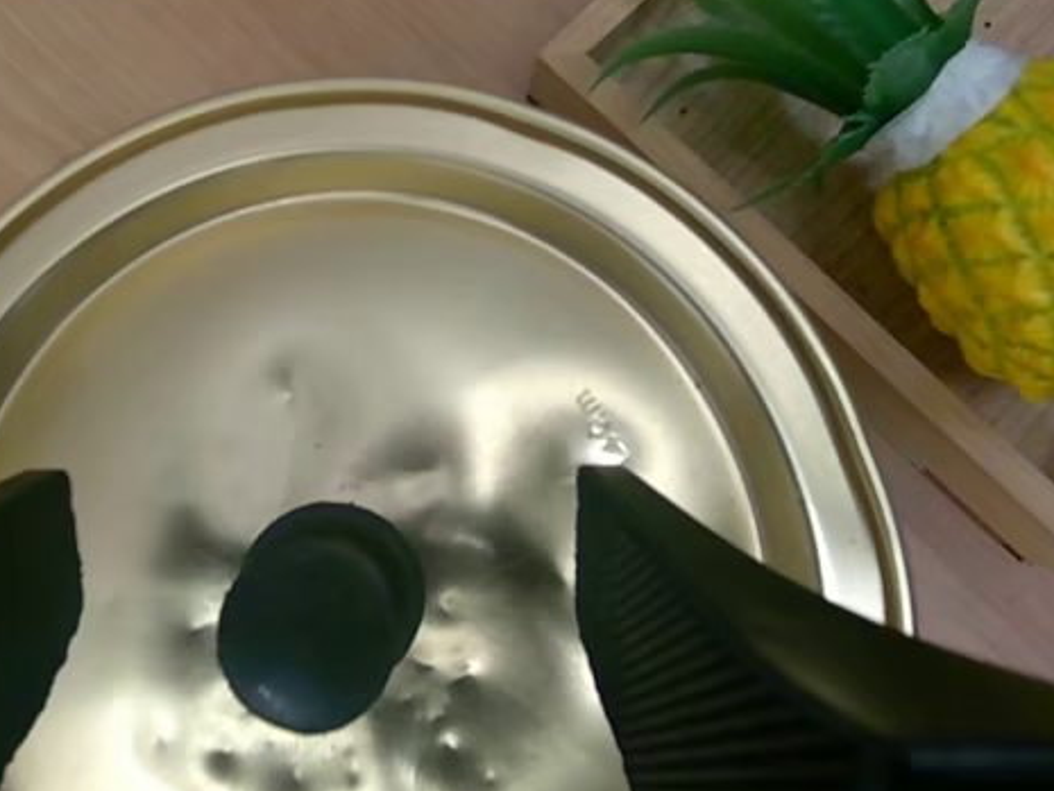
Swinging the camera right or left: which one points it more away from the black knob?

right

Say someone nudges the black knob straight away from the middle of the picture. Would it slide right or left?

left

